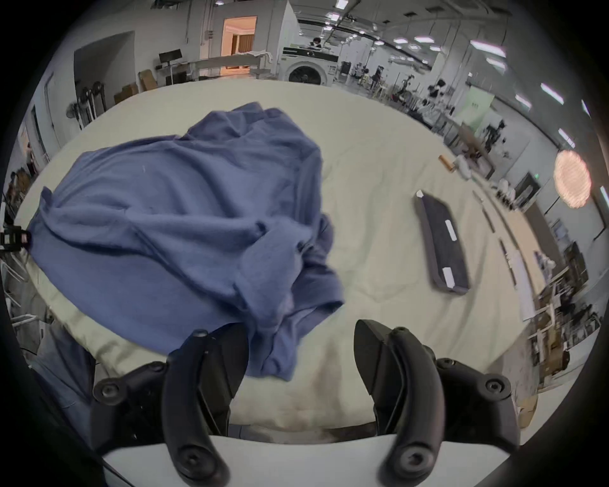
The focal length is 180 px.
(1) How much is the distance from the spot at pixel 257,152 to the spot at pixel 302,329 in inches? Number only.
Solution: 8.7
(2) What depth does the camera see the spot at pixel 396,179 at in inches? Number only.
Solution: 10.7
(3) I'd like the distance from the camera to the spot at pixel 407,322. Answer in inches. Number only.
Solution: 5.8
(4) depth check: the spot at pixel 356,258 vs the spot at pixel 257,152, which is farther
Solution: spot at pixel 257,152
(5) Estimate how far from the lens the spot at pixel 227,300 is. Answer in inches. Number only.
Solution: 4.8
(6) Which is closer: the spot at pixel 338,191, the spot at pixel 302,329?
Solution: spot at pixel 302,329
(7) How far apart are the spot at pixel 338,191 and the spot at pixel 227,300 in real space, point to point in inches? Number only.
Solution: 7.0
